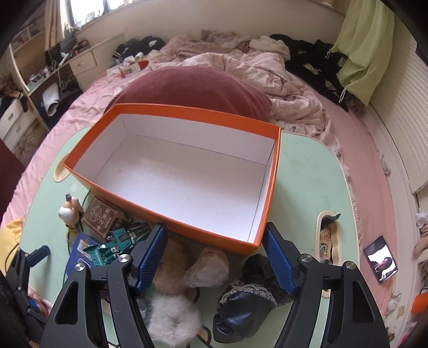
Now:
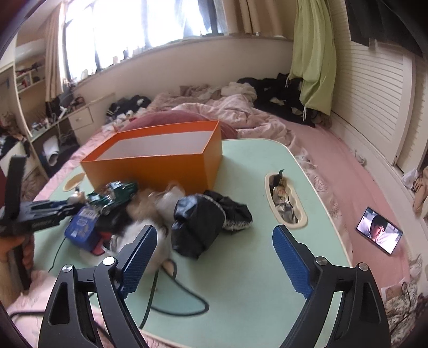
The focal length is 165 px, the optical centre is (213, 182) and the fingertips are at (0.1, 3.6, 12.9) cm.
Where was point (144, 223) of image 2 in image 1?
[174, 303]
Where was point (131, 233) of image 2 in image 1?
[160, 314]
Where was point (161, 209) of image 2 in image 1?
[197, 285]
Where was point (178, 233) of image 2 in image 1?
[225, 336]
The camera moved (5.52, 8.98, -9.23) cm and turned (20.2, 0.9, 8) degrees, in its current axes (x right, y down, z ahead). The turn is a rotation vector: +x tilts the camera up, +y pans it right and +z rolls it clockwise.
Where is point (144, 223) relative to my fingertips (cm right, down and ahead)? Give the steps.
Same point in image 1: (174, 303)
Lens distortion: too large to triangulate
Depth by eye ≈ 15.7 cm
Right of the camera ≈ -7.2 cm
Down from the camera ≈ 4.3 cm
From the fingertips = (right, down, depth) − fingertips = (-7.2, 4.3, 15.7) − (0.1, 3.6, 12.9) = (-7.3, 0.7, 2.8) cm
Would the fingertips close on that exact spot? no
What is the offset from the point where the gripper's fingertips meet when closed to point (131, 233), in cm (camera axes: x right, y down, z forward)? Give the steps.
Same point in image 1: (160, 314)
Lens distortion: too large to triangulate
Depth by eye ≈ 14.7 cm
Right of the camera ≈ -8.4 cm
Down from the camera ≈ 5.2 cm
From the fingertips = (right, down, depth) − fingertips = (-8.4, 5.2, 14.7) − (0.1, 3.6, 12.9) = (-8.5, 1.6, 1.8) cm
Would the fingertips close on that exact spot? no
